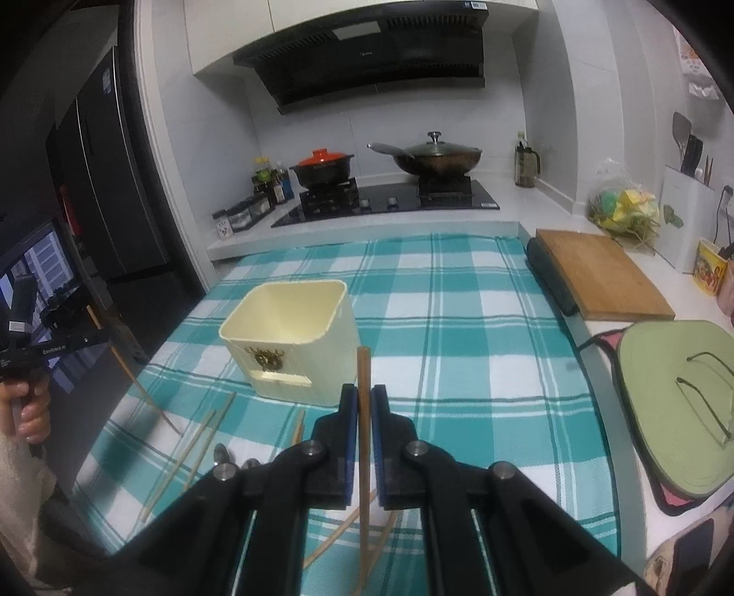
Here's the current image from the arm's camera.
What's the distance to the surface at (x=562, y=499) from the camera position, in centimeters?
19.8
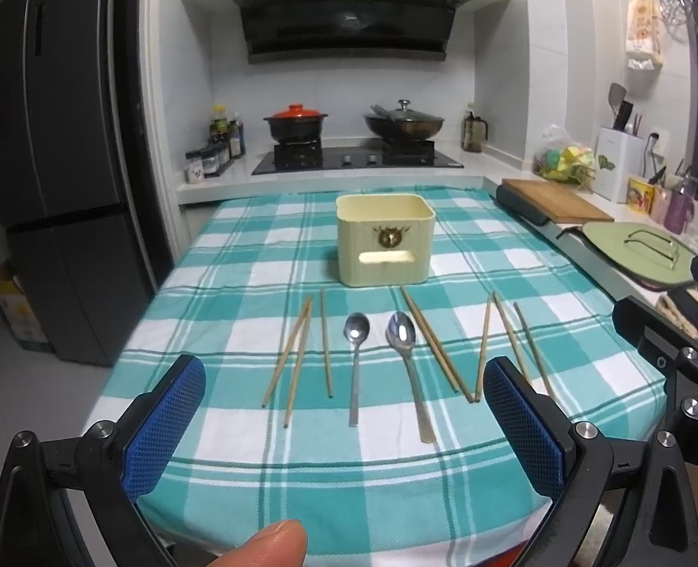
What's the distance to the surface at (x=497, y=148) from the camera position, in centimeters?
126.7
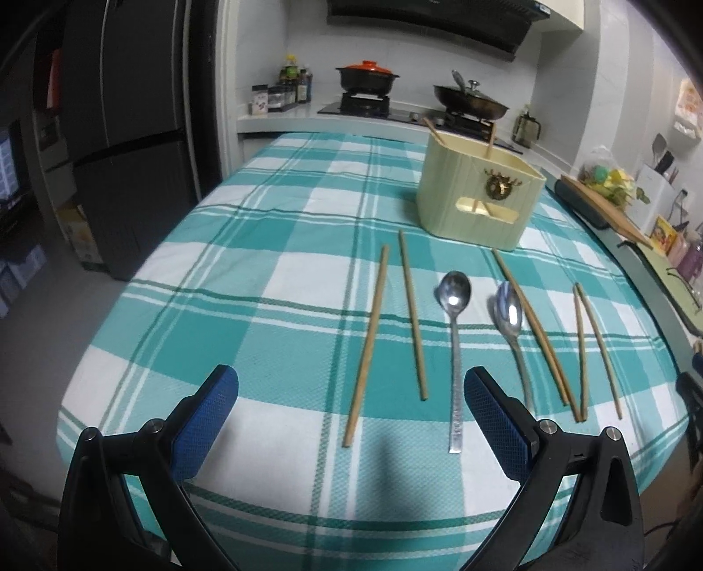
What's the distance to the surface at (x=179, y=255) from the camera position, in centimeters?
28.4
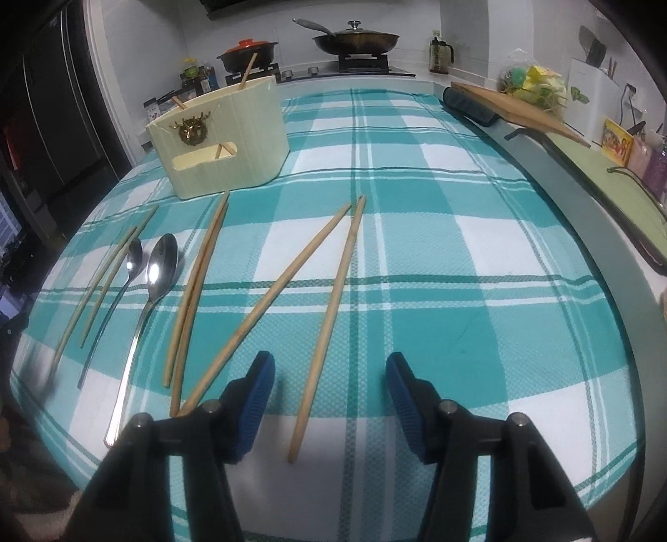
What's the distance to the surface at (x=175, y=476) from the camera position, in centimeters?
10.6
